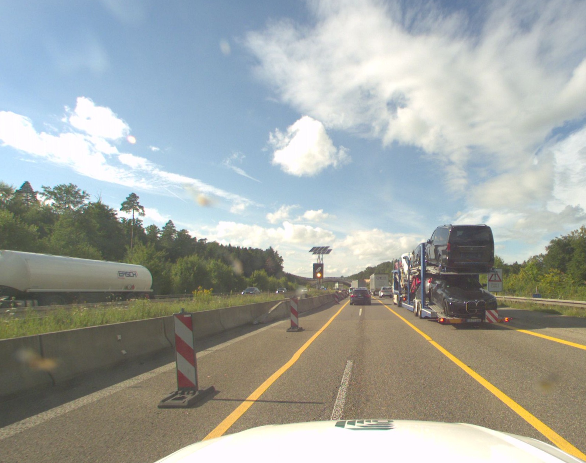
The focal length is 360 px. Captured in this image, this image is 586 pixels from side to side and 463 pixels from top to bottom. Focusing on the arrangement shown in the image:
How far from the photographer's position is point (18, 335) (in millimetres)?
6423

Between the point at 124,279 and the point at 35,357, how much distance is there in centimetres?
2147

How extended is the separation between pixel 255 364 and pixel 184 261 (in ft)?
189

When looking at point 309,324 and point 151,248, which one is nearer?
point 309,324

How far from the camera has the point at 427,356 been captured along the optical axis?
706cm

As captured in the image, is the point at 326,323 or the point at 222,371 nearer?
the point at 222,371

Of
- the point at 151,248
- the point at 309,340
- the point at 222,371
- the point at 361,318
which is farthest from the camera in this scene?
the point at 151,248

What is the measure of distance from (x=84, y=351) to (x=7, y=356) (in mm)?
1429

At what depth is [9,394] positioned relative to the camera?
567 centimetres

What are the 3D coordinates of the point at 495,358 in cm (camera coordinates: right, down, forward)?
(418, 254, 647)

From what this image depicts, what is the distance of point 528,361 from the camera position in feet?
20.1

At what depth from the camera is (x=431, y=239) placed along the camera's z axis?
15.5 meters

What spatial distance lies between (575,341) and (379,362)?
19.3ft

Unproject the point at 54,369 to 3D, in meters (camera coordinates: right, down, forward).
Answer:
(-3.87, 2.30, 6.51)

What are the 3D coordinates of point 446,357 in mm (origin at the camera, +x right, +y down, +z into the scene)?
(3264, 2607, 6846)

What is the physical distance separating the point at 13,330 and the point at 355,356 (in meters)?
5.88

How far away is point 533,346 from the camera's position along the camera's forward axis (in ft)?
24.9

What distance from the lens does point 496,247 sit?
1183 cm

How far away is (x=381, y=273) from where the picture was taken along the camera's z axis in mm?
62059

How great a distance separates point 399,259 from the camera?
2485cm

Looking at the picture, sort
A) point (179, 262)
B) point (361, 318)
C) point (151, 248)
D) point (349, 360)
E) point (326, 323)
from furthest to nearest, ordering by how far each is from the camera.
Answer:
point (179, 262)
point (151, 248)
point (361, 318)
point (326, 323)
point (349, 360)

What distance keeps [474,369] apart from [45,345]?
7.33 meters

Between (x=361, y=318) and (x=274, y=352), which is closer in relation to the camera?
(x=274, y=352)
